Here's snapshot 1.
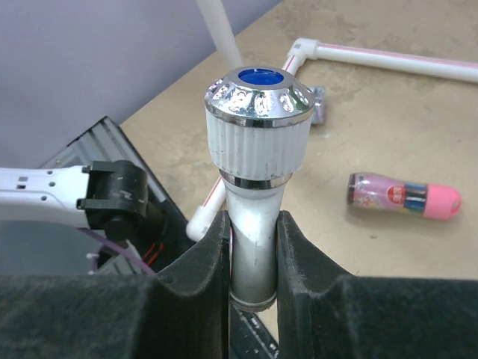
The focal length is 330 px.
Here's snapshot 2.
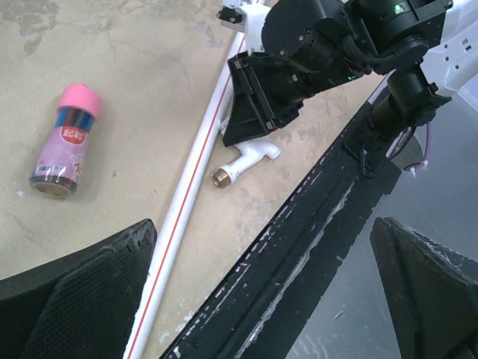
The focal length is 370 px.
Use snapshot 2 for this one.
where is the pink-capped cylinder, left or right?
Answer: left
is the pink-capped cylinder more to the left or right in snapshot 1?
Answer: right
